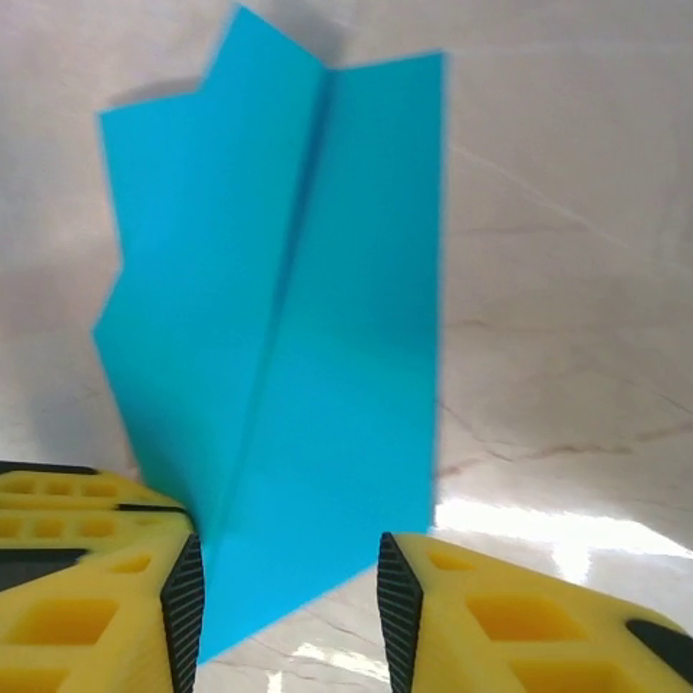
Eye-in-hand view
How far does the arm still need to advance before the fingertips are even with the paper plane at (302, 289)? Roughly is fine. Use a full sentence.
Depth-wise, along the approach, the paper plane at (302, 289) lies in front of the fingers by 2 inches.
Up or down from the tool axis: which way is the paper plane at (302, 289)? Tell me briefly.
Shift up.
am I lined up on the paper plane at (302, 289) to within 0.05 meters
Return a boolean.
true
